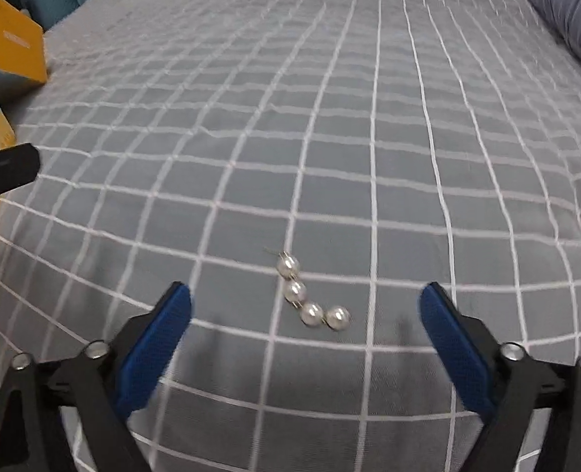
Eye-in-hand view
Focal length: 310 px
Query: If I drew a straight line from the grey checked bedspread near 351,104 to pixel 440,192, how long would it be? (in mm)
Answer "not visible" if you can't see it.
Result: 115 mm.
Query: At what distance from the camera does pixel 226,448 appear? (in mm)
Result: 123 mm.
